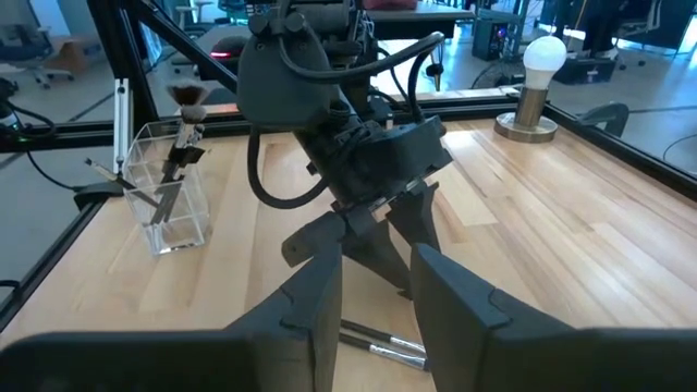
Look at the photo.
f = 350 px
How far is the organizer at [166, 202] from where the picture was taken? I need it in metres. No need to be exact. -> approx. 0.36 metres
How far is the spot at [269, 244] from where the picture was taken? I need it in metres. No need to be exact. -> approx. 0.37 metres
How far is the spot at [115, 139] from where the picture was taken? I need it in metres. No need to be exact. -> approx. 0.52 metres
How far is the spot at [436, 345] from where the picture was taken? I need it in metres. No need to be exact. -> approx. 0.08 metres
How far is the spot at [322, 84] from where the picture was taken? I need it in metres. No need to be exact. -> approx. 0.22 metres
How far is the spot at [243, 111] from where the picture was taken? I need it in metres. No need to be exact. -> approx. 0.23 metres
